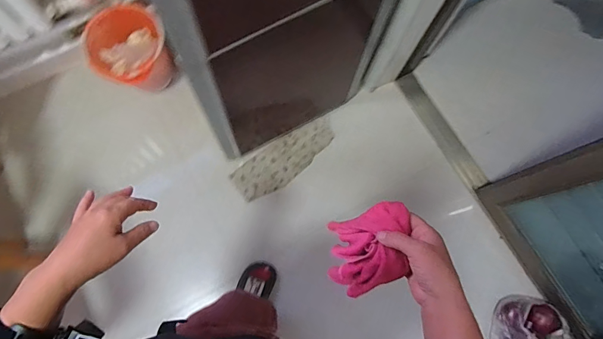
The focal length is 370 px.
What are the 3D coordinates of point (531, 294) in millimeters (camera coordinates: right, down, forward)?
(747, 405, 1232)

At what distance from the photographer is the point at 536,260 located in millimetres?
1284

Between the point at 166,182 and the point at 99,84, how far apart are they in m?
0.420

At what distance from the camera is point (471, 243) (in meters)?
1.322

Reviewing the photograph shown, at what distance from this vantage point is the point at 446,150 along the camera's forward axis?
4.664 feet

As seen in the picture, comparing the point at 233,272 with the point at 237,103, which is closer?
the point at 233,272

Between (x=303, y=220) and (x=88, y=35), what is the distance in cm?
94.4

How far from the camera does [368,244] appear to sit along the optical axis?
0.486 m

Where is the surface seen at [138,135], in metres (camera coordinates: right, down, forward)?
(-0.598, -0.125, 1.343)

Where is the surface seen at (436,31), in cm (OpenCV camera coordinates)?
(44.4, -45.4, 122.7)

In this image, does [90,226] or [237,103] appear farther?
[237,103]

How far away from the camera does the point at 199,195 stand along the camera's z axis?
129.1cm

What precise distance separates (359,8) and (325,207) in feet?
2.252

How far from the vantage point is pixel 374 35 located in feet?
3.434

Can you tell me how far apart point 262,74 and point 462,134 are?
78.9cm

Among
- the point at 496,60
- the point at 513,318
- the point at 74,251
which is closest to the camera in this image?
the point at 74,251

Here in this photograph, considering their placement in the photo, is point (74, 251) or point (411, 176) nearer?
point (74, 251)

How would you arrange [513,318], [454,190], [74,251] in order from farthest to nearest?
1. [454,190]
2. [513,318]
3. [74,251]

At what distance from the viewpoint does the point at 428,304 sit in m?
0.422

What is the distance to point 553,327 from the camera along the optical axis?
3.922 feet

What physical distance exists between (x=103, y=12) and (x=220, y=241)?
2.749 feet

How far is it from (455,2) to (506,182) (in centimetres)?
57.6

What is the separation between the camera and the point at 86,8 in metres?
1.147
